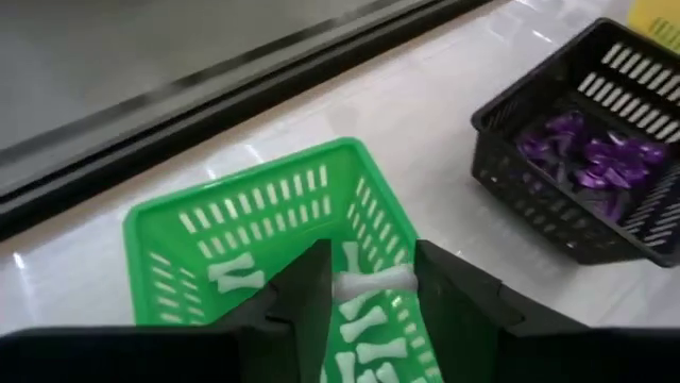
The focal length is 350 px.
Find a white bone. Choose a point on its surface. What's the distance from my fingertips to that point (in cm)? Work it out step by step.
Where the fingertips would meet: pixel (375, 255), depth ≈ 11.0 cm
White bone: pixel (374, 318), depth ≈ 17.9 cm
Ahead = object depth − fingertip depth = 17.9 − 11.0 = 6.9 cm
Right of the fingertips ≈ 0.6 cm
Down from the fingertips ≈ 4.5 cm
Total distance = √(ahead² + right² + down²) = √(6.9² + 0.6² + 4.5²) = 8.3 cm
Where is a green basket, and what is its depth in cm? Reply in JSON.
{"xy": [312, 196], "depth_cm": 18.6}
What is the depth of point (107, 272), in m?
0.192
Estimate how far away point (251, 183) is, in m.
0.162
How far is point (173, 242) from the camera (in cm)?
16.2
